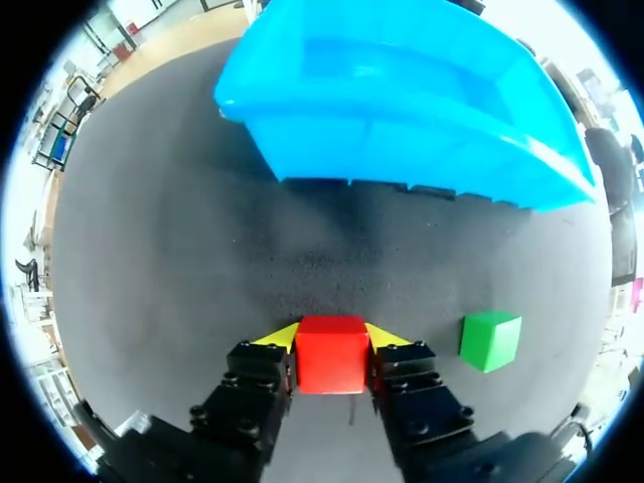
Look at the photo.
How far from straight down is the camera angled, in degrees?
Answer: 6 degrees
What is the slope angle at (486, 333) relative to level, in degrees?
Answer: 87 degrees
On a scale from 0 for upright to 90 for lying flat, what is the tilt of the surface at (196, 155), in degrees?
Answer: 90 degrees
